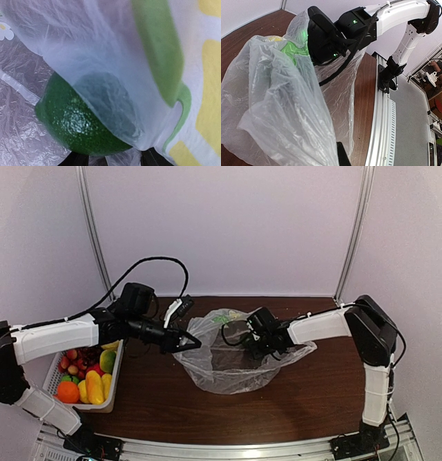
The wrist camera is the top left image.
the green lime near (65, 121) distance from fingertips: 2.0 in
